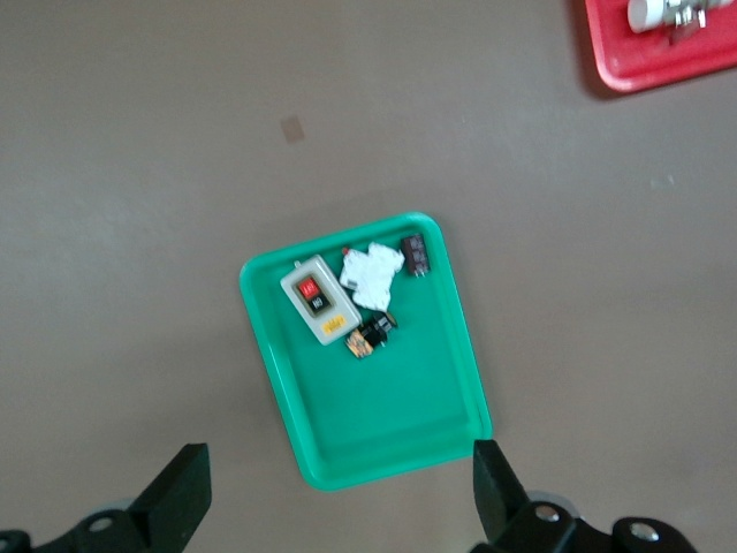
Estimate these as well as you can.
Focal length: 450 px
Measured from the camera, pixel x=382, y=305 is 55.5 cm away.
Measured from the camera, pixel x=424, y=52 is 54.1 cm away.
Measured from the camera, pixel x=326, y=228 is 57.5 cm away.
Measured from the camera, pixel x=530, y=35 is 53.6 cm away.
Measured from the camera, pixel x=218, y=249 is 58.1 cm away.
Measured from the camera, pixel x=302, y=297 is 53.9 cm away.
